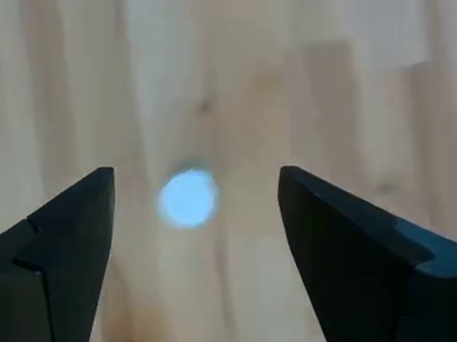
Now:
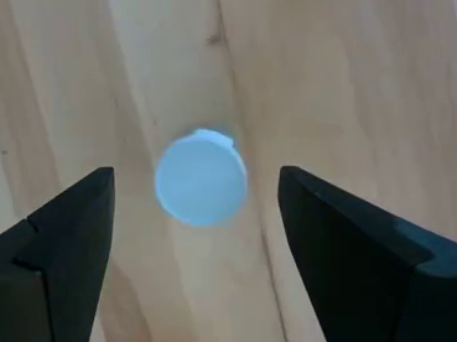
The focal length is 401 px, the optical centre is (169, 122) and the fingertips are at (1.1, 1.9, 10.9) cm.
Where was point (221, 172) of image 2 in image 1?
[200, 195]
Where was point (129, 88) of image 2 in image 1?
[141, 131]
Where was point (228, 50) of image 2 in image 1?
[212, 116]
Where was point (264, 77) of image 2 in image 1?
[234, 137]
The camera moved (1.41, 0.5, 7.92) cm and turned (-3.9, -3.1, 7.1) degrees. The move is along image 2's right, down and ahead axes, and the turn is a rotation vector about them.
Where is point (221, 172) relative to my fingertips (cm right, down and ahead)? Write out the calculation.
In image 1: (200, 195)
Lens distortion: small
Without the rotation = (200, 195) rotated by (3.9, 3.1, -7.1) degrees = (229, 162)
Shift in y = 162 - 172 = -10 px
Pixels from centre = 162 - 122 = 40 px
Depth = (focal length · move down - pixels from centre · move ahead) / shift = (401 · 0.5 - 40 · 7.92) / (-10) = (200.5 - 316.8) / (-10) = -116.3 / (-10) = 11.6 cm
Right of the camera = (x - centre x) · depth / focal length = (221 - 169) · 11.6 / 401 = 1.5 cm
Down from the camera = (y - centre y) · depth / focal length = (172 - 122) · 11.6 / 401 = 1.4 cm
Offset = (right, down, depth) - fingertips = (1.5, 1.4, 11.6) - (1.1, 1.9, 10.9) = (0.4, -0.5, 0.7) cm
If I closed now, would that point be between the fingertips? maybe
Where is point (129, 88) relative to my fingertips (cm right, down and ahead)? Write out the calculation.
In image 1: (141, 131)
Lens distortion: small
Without the rotation = (141, 131) rotated by (3.9, 3.1, -7.1) degrees = (162, 106)
Shift in x = 162 - 129 = 33 px
Pixels from centre = 162 - 169 = -7 px
Depth = (focal length · move right - pixels from centre · move ahead) / shift = (401 · 1.41 - (-7) · 7.92) / 33 = (565.41 - (-55.44)) / 33 = 620.85 / 33 = 18.8 cm
Right of the camera = (x - centre x) · depth / focal length = (129 - 169) · 18.8 / 401 = -1.9 cm
Down from the camera = (y - centre y) · depth / focal length = (88 - 122) · 18.8 / 401 = -1.6 cm
Offset = (right, down, depth) - fingertips = (-1.9, -1.6, 18.8) - (1.1, 1.9, 10.9) = (-3.0, -3.5, 7.9) cm
If I closed now, would that point be between the fingertips? no
